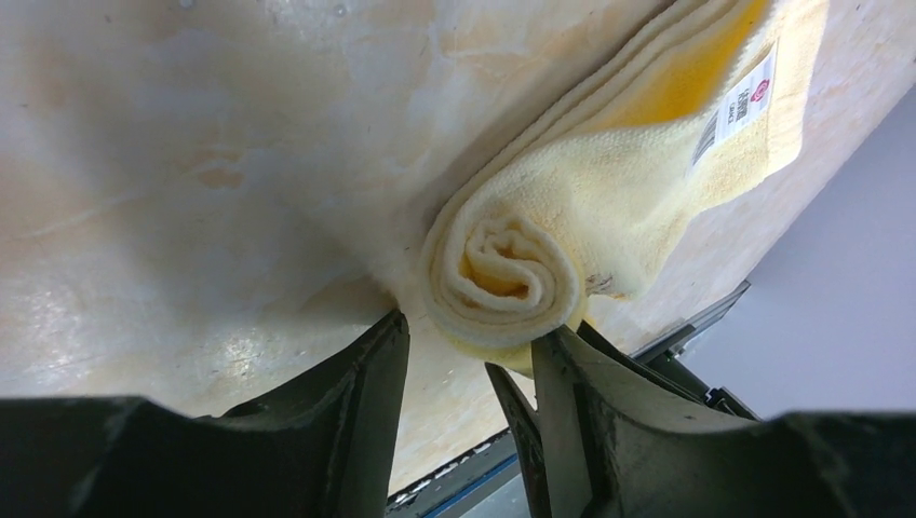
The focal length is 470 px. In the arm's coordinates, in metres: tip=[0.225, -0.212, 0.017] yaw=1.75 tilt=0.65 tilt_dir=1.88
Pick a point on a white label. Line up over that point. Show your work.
White label: at (745, 101)
Going straight down, the gripper lands at: (465, 319)
Offset right in the picture: about 0.125 m
Offset up in the picture: about 0.039 m
Picture right, in the arm's axes = (cos(yaw), sin(yaw)) = (cos(1.75), sin(1.75)) = (-0.178, 0.984)
Picture up, in the arm's axes = (-sin(yaw), cos(yaw)) = (-0.984, -0.178)
Move = offset right * picture right + offset up * picture up = 0.125 * (-0.178, 0.984) + 0.039 * (-0.984, -0.178) = (-0.061, 0.116) m
Goal = tip + move = (0.225, -0.212) + (-0.061, 0.116) = (0.164, -0.096) m
Length of the move = sqrt((-0.061)^2 + 0.116^2) = 0.131 m
Already lined up (within 0.02 m)? 0.131 >= 0.02, so no
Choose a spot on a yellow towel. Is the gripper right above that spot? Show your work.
Yellow towel: at (672, 130)
Going straight down, the gripper lands at: (465, 319)
Offset right in the picture: about 0.075 m
Offset up in the picture: about 0.045 m
Picture right, in the arm's axes = (cos(yaw), sin(yaw)) = (cos(1.75), sin(1.75)) = (-0.178, 0.984)
Picture up, in the arm's axes = (-sin(yaw), cos(yaw)) = (-0.984, -0.178)
Move = offset right * picture right + offset up * picture up = 0.075 * (-0.178, 0.984) + 0.045 * (-0.984, -0.178) = (-0.058, 0.066) m
Goal = tip + move = (0.225, -0.212) + (-0.058, 0.066) = (0.167, -0.146) m
Length of the move = sqrt((-0.058)^2 + 0.066^2) = 0.088 m
Lined up (within 0.02 m)? 0.088 >= 0.02, so no
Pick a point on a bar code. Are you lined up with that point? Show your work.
Bar code: at (698, 153)
Going straight down, the gripper lands at: (465, 319)
Offset right in the picture: about 0.105 m
Offset up in the picture: about 0.025 m
Picture right, in the arm's axes = (cos(yaw), sin(yaw)) = (cos(1.75), sin(1.75)) = (-0.178, 0.984)
Picture up, in the arm's axes = (-sin(yaw), cos(yaw)) = (-0.984, -0.178)
Move = offset right * picture right + offset up * picture up = 0.105 * (-0.178, 0.984) + 0.025 * (-0.984, -0.178) = (-0.043, 0.099) m
Goal = tip + move = (0.225, -0.212) + (-0.043, 0.099) = (0.182, -0.113) m
Length of the move = sqrt((-0.043)^2 + 0.099^2) = 0.108 m
Lined up (within 0.02 m)? 0.108 >= 0.02, so no
